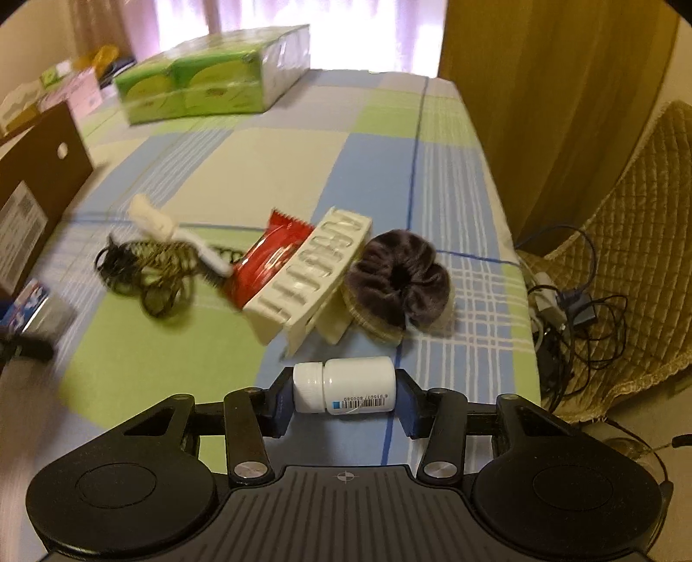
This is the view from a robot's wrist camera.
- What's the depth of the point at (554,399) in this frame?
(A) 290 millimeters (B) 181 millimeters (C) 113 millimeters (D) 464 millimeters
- D
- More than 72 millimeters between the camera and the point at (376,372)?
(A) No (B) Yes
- B
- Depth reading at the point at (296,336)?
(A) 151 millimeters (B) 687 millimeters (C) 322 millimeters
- A
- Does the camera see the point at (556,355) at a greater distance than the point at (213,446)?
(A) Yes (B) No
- A
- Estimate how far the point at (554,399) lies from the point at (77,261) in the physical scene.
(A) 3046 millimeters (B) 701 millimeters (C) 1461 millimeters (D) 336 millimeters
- B
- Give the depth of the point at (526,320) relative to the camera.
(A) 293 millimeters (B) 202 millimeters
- B
